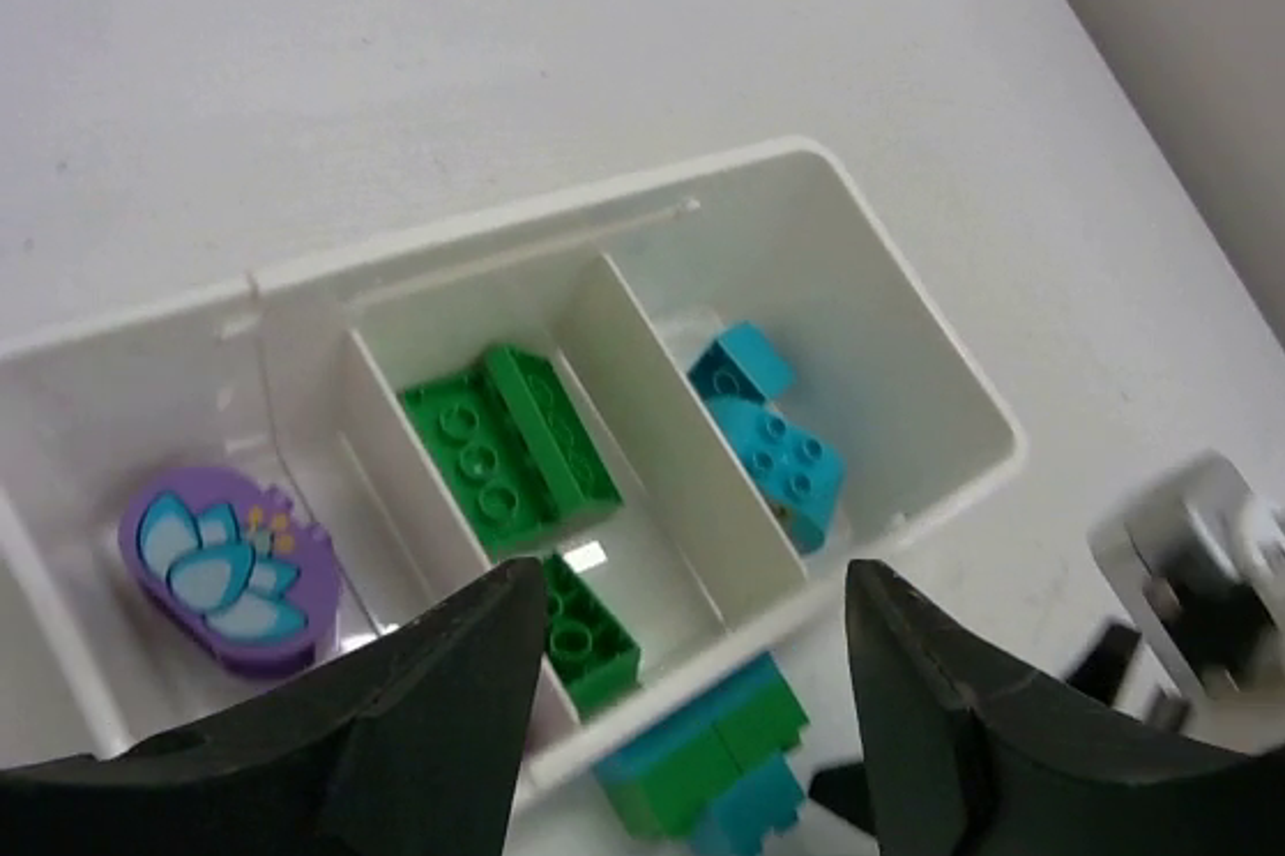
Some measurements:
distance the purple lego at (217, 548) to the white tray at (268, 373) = 0.050 m
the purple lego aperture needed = 0.041 m
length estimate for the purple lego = 0.063 m
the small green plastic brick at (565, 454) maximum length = 0.065 m
